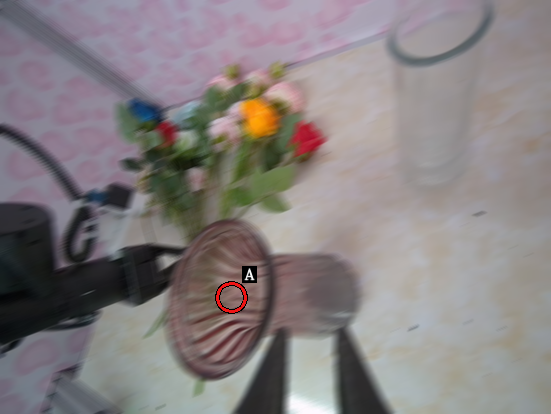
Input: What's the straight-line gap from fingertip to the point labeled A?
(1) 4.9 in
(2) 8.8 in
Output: 1
